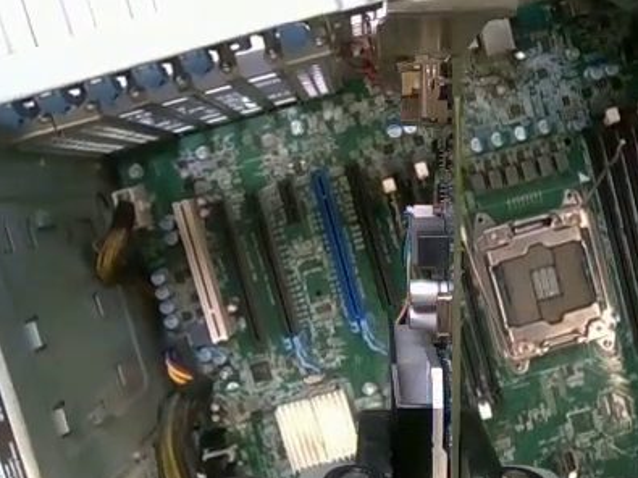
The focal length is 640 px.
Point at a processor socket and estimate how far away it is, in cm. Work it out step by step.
Position in the image: (538, 267)
Edges: (528, 219), (557, 348)
Span in the image = √((557 − 528)² + (348 − 219)²) = 132 px
Actual span ≈ 8.1 cm
Depth = focal length × actual span / span in the image = 640 × 8.1 / 132 = 39.3 cm
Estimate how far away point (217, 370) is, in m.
0.387
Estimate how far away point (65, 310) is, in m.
0.297
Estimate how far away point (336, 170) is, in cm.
38.0
